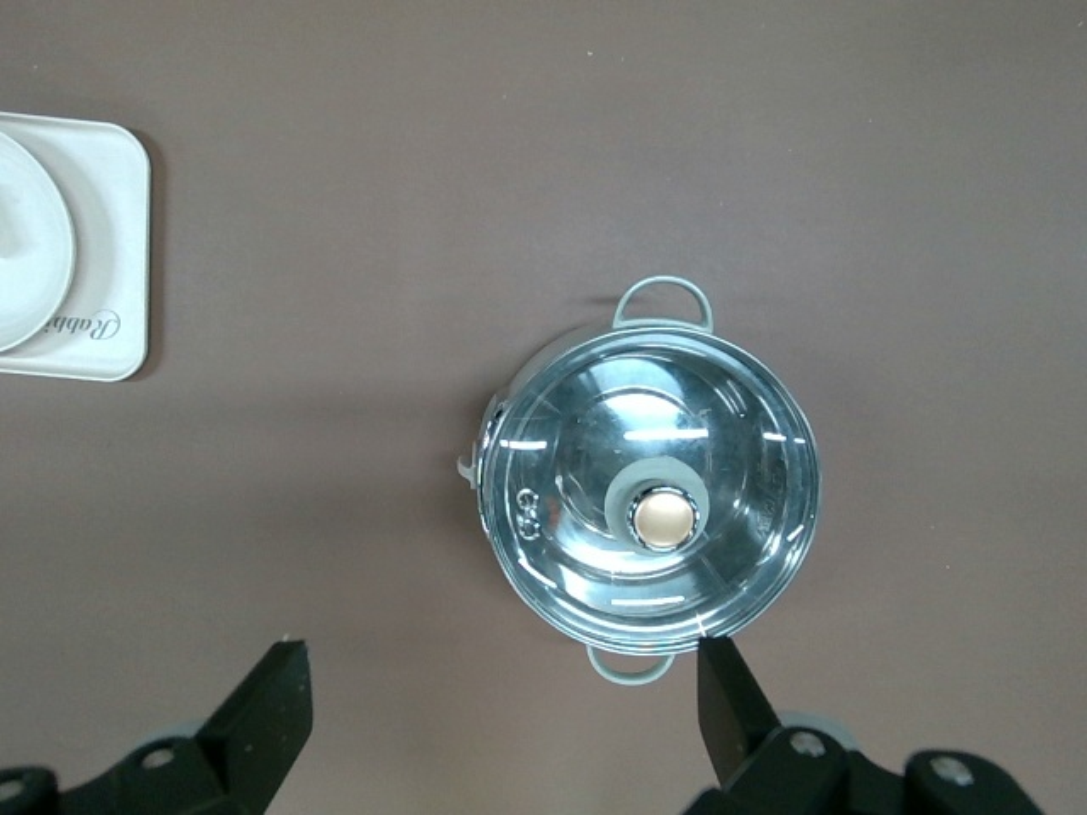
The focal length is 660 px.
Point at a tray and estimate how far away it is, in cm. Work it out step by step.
Pixel: (111, 255)
Edge pixels: (75, 121), (75, 377)
Size in the image = 377 - 121 = 256 px
Real size ≈ 21.9 cm
Depth = focal length * real size / size in the image = 660 * 21.9 / 256 = 56.5 cm
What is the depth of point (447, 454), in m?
0.600
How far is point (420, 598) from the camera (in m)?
0.619
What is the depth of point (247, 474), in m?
0.602
